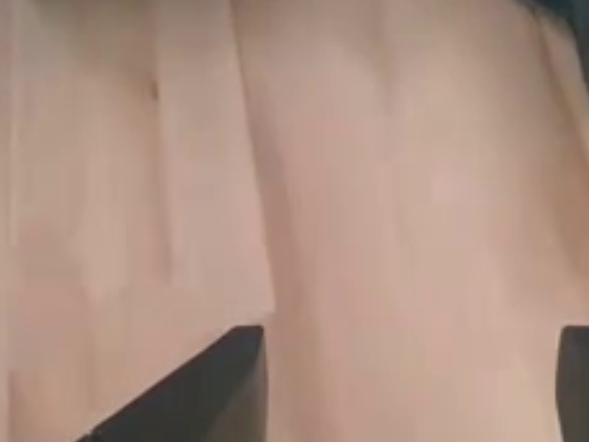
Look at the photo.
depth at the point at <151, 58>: 0.443 m.
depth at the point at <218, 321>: 0.362 m.
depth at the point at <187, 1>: 0.448 m.
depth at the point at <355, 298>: 0.338 m.
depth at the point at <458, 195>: 0.337 m.
